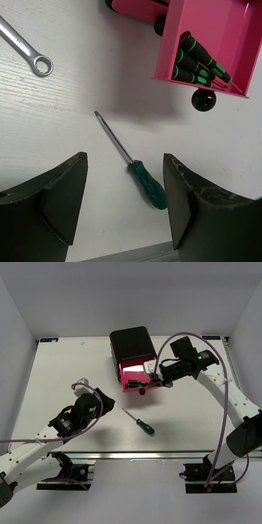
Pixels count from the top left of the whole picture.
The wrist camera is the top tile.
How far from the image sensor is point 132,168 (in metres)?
0.331

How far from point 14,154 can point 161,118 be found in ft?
0.784

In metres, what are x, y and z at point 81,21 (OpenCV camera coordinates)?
(-0.068, -0.147, 0.290)

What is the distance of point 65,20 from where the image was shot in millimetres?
277

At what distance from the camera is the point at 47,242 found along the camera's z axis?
8.2cm

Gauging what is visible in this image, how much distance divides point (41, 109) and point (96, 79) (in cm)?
8.8

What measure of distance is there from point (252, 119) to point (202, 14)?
1.460 feet

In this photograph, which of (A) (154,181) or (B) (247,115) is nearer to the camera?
(A) (154,181)

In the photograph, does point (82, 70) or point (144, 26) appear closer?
point (82, 70)

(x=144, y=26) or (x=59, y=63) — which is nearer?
(x=59, y=63)

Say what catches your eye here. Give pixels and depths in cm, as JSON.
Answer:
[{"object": "long silver metal wrench", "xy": [11, 36], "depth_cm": 23.6}]

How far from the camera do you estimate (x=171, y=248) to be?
401mm

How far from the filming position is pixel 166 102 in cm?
39.0

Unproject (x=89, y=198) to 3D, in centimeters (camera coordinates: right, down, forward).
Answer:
(-5.8, 9.4, 29.9)

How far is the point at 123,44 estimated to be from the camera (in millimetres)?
332

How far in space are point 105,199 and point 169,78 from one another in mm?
199

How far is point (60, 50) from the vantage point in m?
0.273

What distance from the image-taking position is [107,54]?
0.315 metres
